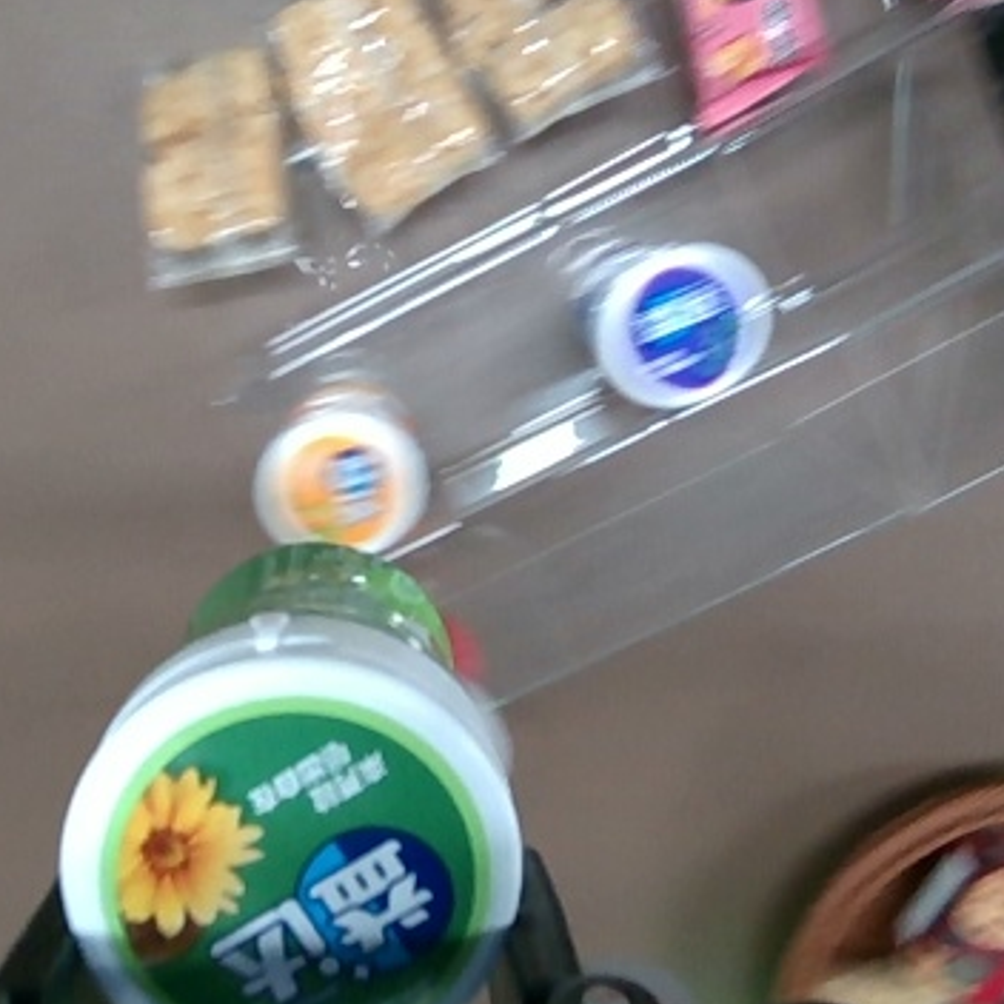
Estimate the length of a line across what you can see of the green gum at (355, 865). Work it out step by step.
True size ≈ 5.4 cm
Opposite edges: (132, 693), (488, 968)
Size in the image = √((488 − 132)² + (968 − 693)²) = 450 px
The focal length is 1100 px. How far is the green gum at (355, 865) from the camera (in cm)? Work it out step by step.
Depth = focal length × true size ÷ size in the image = 1100 × 5.4 ÷ 450 = 13.2 cm
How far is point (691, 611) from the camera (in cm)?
58.8
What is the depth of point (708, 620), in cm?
59.0
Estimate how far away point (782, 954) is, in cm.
64.3
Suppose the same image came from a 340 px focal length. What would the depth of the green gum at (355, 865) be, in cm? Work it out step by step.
Depth = focal length × true size ÷ size in the image = 340 × 5.4 ÷ 450 = 4.1 cm
